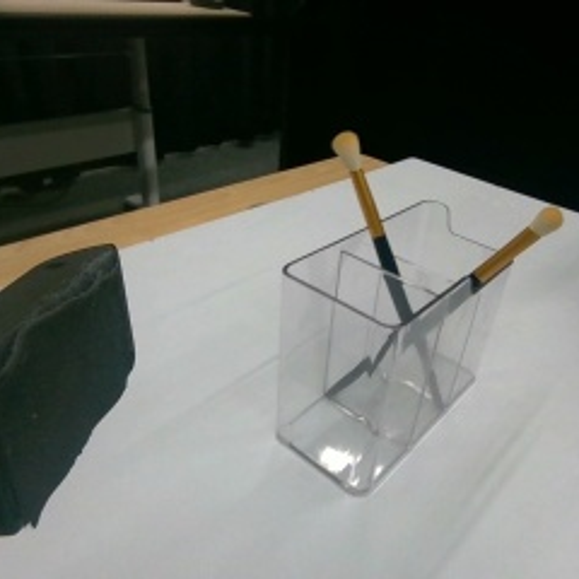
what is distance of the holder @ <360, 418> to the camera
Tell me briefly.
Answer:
From where the picture was taken, the holder @ <360, 418> is about 23.1 centimeters away.
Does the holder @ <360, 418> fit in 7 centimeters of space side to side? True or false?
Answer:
False
